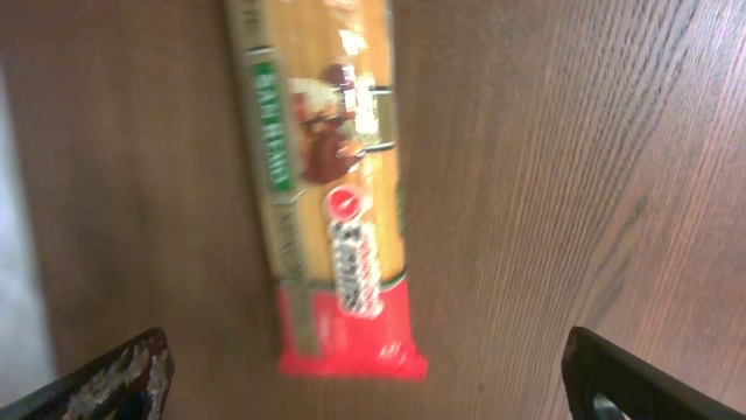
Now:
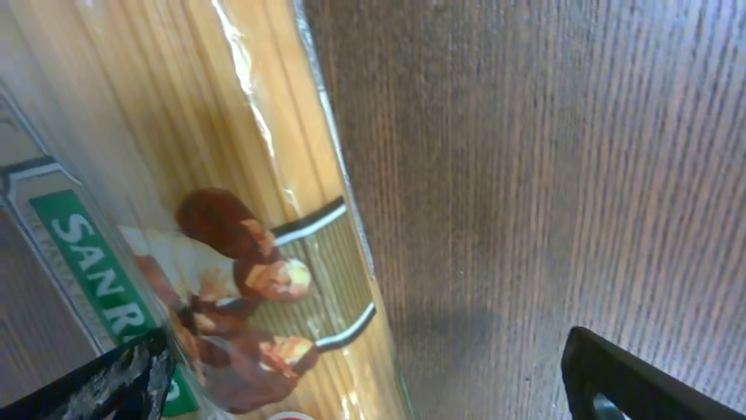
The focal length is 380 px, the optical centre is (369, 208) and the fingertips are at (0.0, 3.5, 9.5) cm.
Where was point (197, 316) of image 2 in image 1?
[314, 125]
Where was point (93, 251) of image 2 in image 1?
[270, 93]
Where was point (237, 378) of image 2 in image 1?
[323, 162]
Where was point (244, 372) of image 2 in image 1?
[328, 159]
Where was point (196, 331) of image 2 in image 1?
[310, 135]
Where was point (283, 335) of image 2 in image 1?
[351, 140]
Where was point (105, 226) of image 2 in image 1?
[282, 80]
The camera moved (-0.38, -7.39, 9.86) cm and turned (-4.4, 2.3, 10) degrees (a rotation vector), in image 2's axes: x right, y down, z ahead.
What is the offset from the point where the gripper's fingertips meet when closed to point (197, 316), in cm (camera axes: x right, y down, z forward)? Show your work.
Match in image 1: (314, 125)
Lens distortion: small
With the camera's turn undone = (314, 125) rotated by (4.4, -2.3, -10) degrees = (281, 106)
Disparity in y = 106 − 316 = -210 px
Pixels from centre = 106 − 208 = -102 px
Depth = (focal length × move down − pixels from centre × move ahead) / disparity = (380 × (-7.39) − (-102) × 9.86) / (-210) = (-2808.2 − (-1005.72)) / (-210) = -1802.48 / (-210) = 8.6 cm
Right of the camera = (x − centre x) × depth / focal length = (197 − 369) × 8.6 / 380 = -3.9 cm
Down from the camera = (y − centre y) × depth / focal length = (316 − 208) × 8.6 / 380 = 2.4 cm
Offset = (right, down, depth) − fingertips = (-3.9, 2.4, 8.6) − (0.0, 3.5, 9.5) = (-3.9, -1.1, -0.9) cm
Is that point where the fingertips would close? maybe
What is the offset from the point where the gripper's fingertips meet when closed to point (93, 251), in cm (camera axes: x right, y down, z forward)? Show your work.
Match in image 1: (270, 93)
Lens distortion: small
With the camera's turn undone = (270, 93) rotated by (4.4, -2.3, -10) degrees = (229, 80)
Disparity in y = 80 − 251 = -171 px
Pixels from centre = 80 − 208 = -128 px
Depth = (focal length × move down − pixels from centre × move ahead) / disparity = (380 × (-7.39) − (-128) × 9.86) / (-171) = (-2808.2 − (-1262.08)) / (-171) = -1546.12 / (-171) = 9.0 cm
Right of the camera = (x − centre x) × depth / focal length = (93 − 369) × 9.0 / 380 = -6.5 cm
Down from the camera = (y − centre y) × depth / focal length = (251 − 208) × 9.0 / 380 = 1.0 cm
Offset = (right, down, depth) − fingertips = (-6.5, 1.0, 9.0) − (0.0, 3.5, 9.5) = (-6.5, -2.5, -0.5) cm
Is that point where the fingertips would close? no
